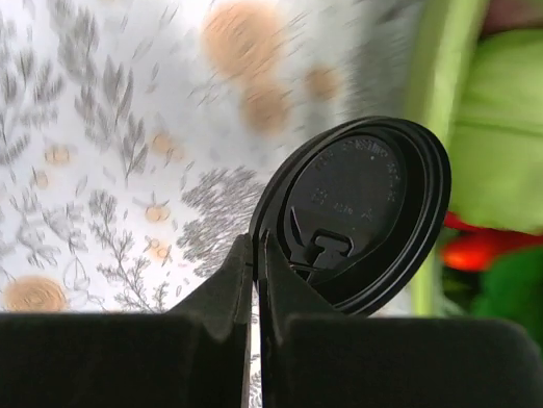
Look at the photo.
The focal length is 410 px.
[INFO] the spot at pixel (94, 227) observed depth (centimeters): 26
[INFO] the spot at pixel (130, 217) observed depth (centimeters): 27
[INFO] the spot at pixel (487, 286) observed depth (centimeters): 25
[INFO] the spot at pixel (18, 178) observed depth (centimeters): 24
[INFO] the spot at pixel (54, 66) observed depth (centimeters): 22
[INFO] the spot at pixel (368, 397) observed depth (centimeters): 3
